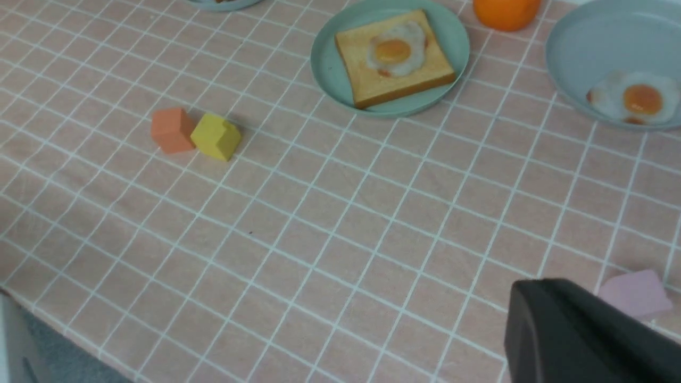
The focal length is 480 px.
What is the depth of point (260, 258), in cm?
48.3
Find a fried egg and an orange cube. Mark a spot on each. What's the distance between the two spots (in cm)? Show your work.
Fried egg: at (396, 53), depth ~ 54.6 cm
Orange cube: at (173, 125), depth ~ 51.8 cm
Offset in the image plane ~ 25.5 cm
Depth offset = 54.6 - 51.8 = 2.8 cm
Straight-line distance = sqrt(offset in the image plane**2 + depth offset**2) = sqrt(25.5**2 + 2.8**2) = 25.7 cm
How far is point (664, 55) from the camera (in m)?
0.533
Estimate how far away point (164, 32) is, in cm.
66.0
